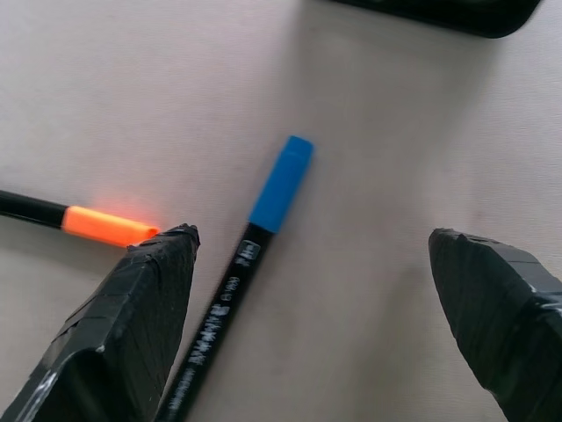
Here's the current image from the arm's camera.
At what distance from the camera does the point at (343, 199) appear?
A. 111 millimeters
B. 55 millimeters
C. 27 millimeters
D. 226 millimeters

A

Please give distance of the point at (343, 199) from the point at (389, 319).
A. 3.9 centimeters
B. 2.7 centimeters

A

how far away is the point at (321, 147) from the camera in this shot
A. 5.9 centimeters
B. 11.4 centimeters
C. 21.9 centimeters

B

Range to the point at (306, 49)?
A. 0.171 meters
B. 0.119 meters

B

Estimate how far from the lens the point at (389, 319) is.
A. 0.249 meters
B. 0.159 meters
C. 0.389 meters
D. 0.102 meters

D

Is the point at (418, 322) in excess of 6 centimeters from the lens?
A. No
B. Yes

B

